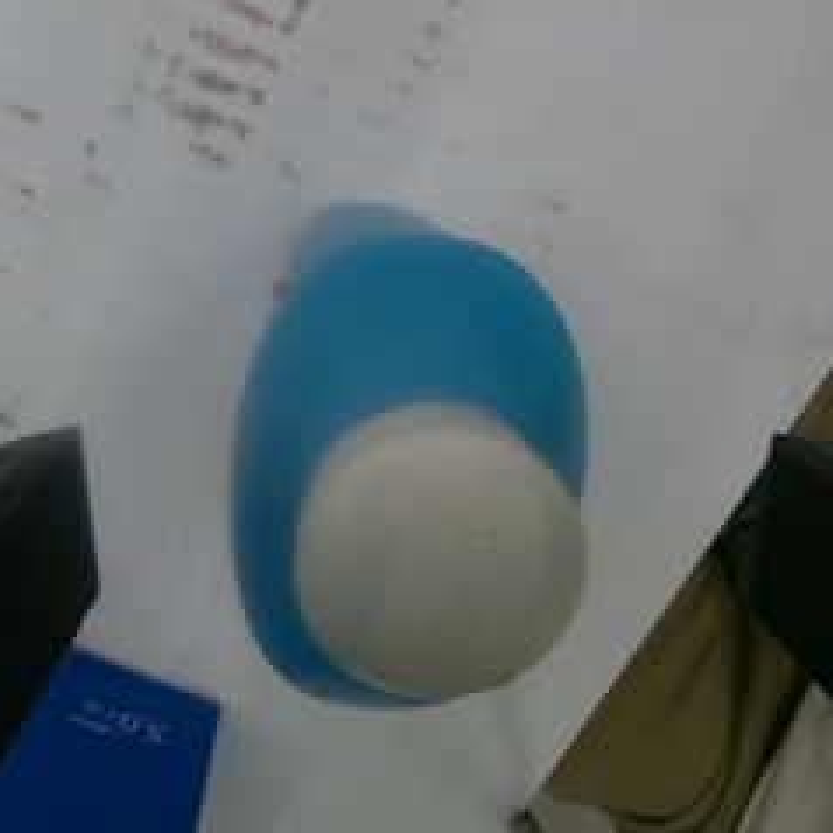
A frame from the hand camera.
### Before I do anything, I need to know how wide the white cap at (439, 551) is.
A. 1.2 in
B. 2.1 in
A

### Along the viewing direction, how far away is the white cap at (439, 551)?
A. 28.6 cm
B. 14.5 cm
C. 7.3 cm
C

